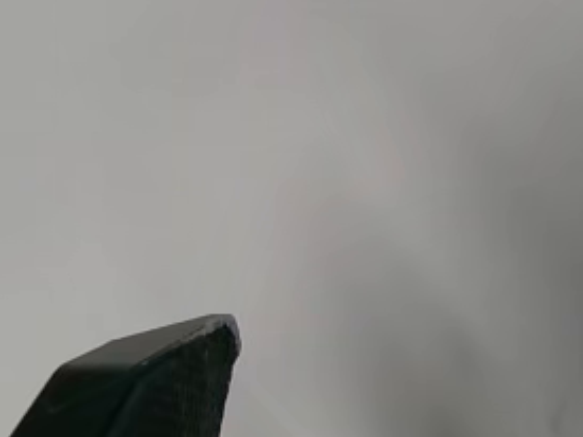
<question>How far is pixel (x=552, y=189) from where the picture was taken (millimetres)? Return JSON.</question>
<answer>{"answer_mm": 196}</answer>
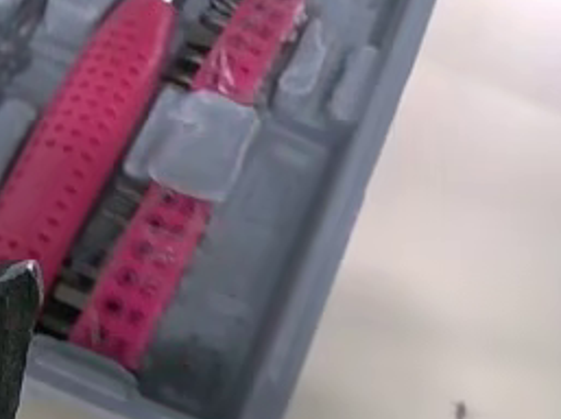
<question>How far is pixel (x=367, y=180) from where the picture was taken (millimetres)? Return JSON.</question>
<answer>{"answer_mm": 221}</answer>
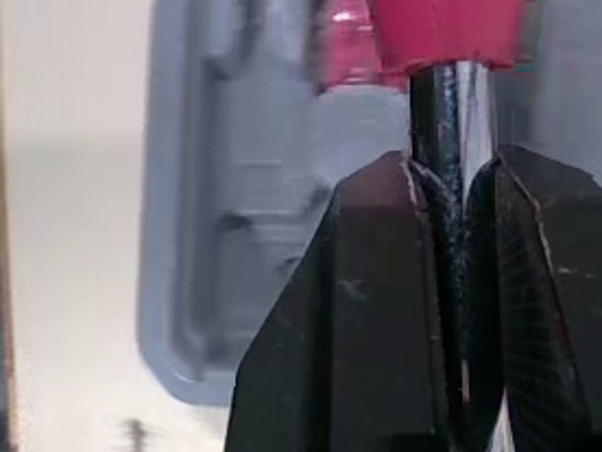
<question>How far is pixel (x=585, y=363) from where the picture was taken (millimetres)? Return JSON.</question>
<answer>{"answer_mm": 61}</answer>
